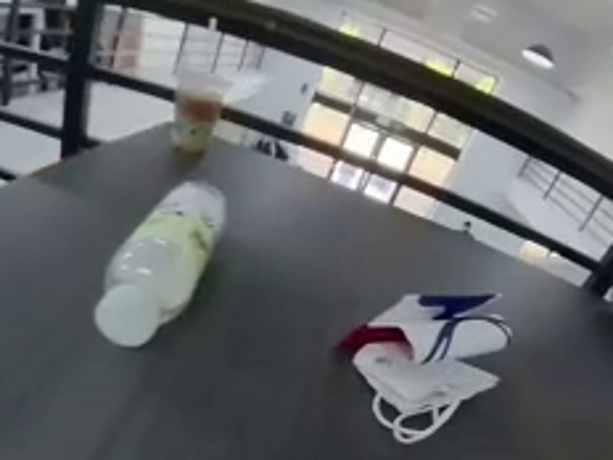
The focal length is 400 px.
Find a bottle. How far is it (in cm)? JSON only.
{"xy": [162, 260], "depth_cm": 28.0}
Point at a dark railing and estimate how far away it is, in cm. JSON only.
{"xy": [80, 48], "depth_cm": 77.8}
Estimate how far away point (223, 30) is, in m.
0.74
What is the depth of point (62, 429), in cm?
20.5
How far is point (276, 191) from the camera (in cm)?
62.0
